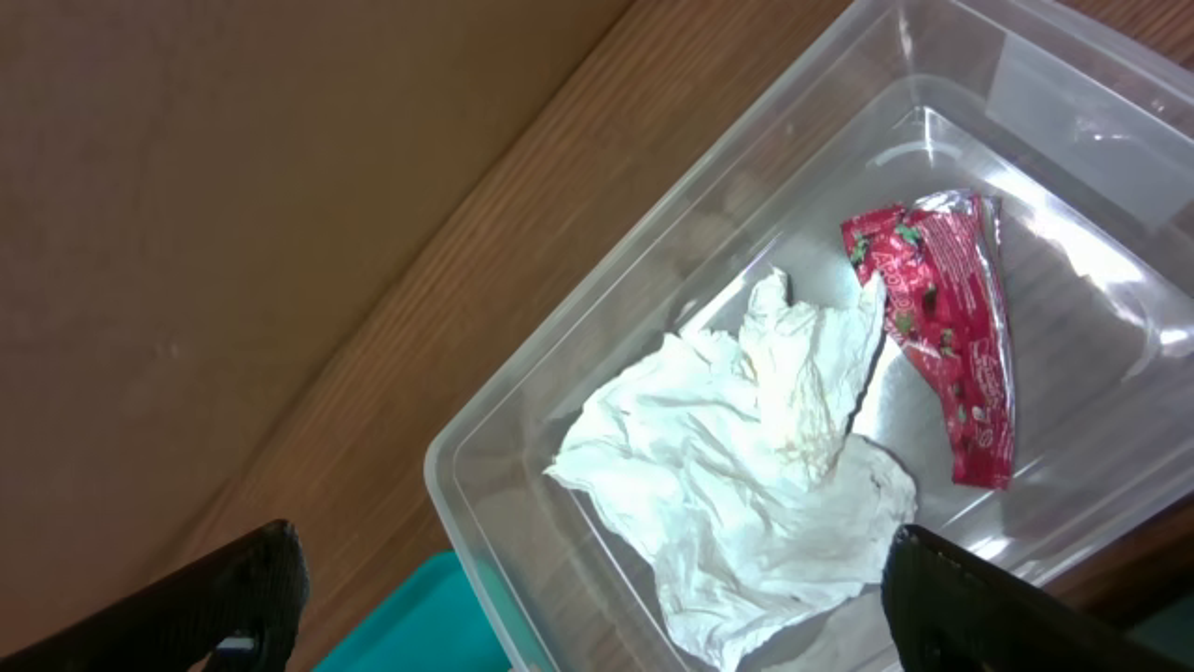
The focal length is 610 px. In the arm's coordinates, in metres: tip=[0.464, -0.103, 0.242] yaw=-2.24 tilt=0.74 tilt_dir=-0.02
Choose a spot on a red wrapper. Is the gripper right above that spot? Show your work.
Red wrapper: pixel (918, 243)
Where the gripper would land: (814, 466)
Offset right in the picture ≈ 0.049 m
Offset up in the picture ≈ 0.104 m
Picture right, in the arm's axes = (cos(yaw), sin(yaw)) = (cos(-2.24), sin(-2.24)) = (-0.620, -0.784)
Picture up, in the arm's axes = (-sin(yaw), cos(yaw)) = (0.784, -0.620)
Move = offset right · picture right + offset up · picture up = 0.049 · (-0.620, -0.784) + 0.104 · (0.784, -0.620) = (0.051, -0.103) m
Target = tip + move = (0.464, -0.103) + (0.051, -0.103) = (0.515, -0.206) m
Distance to move = √(0.051² + (-0.103)²) = 0.115 m
Lined up (within 0.02 m)? 0.115 ≥ 0.02, so no
